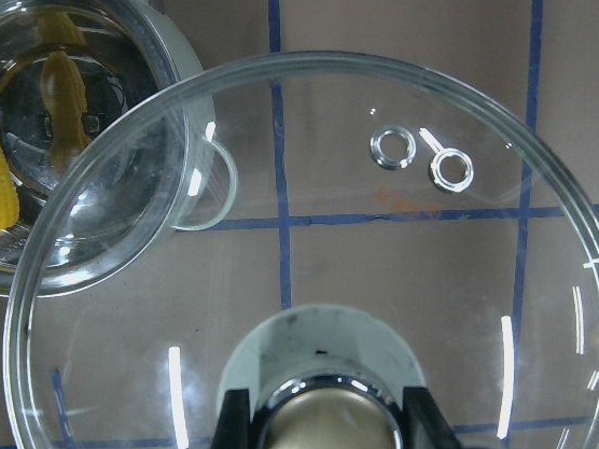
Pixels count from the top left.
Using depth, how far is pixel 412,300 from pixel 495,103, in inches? 13.2 inches
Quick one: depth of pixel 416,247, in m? 0.490 metres
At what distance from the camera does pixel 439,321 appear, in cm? 50.7 centimetres
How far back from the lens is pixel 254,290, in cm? 49.4 centimetres
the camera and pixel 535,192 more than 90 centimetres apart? No
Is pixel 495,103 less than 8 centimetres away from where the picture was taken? No
